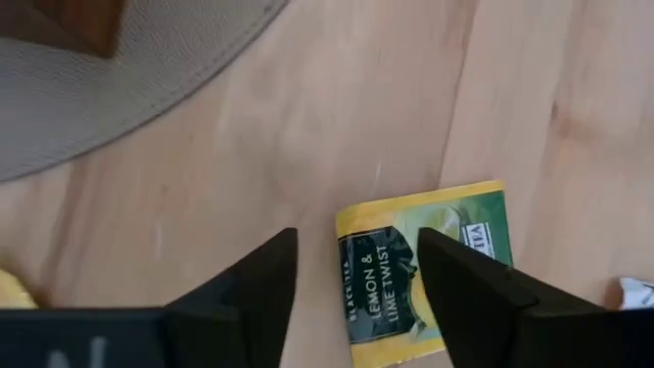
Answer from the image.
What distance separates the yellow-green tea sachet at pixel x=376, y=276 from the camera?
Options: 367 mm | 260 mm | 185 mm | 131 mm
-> 131 mm
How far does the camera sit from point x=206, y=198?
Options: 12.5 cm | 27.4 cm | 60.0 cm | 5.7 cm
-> 12.5 cm
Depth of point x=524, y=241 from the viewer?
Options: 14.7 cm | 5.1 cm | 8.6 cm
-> 14.7 cm
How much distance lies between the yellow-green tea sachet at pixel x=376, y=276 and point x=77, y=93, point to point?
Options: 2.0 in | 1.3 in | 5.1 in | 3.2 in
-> 5.1 in
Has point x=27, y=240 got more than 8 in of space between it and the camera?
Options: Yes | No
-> No
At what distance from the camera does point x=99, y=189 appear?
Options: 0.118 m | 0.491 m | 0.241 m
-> 0.118 m
